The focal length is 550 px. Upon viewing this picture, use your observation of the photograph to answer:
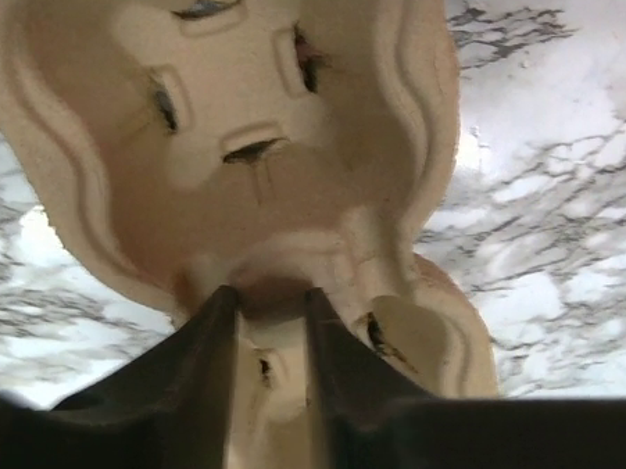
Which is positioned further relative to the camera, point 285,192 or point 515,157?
point 515,157

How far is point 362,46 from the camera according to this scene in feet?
0.433

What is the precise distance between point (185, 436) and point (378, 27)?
0.097 metres

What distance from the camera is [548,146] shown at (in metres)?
0.217

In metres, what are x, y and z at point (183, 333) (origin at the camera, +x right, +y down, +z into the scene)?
(-0.025, 0.019, 0.103)

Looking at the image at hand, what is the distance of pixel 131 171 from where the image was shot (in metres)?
0.151

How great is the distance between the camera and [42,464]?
3.6 centimetres

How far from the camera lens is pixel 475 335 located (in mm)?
166

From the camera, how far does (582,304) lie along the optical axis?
0.256m

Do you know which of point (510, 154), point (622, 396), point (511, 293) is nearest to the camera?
point (510, 154)

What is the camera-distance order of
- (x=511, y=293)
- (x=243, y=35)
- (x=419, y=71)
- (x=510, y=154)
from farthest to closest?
(x=511, y=293) > (x=510, y=154) > (x=243, y=35) > (x=419, y=71)

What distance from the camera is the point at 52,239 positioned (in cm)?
20.0

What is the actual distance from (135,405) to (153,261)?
0.264ft

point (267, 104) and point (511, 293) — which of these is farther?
point (511, 293)

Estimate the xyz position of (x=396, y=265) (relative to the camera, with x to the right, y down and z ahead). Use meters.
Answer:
(0.023, 0.009, 0.151)

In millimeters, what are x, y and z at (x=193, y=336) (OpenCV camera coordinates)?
(-22, 19, 102)

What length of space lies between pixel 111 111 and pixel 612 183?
0.199 metres

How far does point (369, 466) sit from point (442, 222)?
19.5cm

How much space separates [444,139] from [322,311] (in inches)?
2.11

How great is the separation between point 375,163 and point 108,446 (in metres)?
0.114

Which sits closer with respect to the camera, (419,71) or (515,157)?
(419,71)

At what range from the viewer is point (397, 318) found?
16.6cm

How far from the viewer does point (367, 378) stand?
0.083 metres
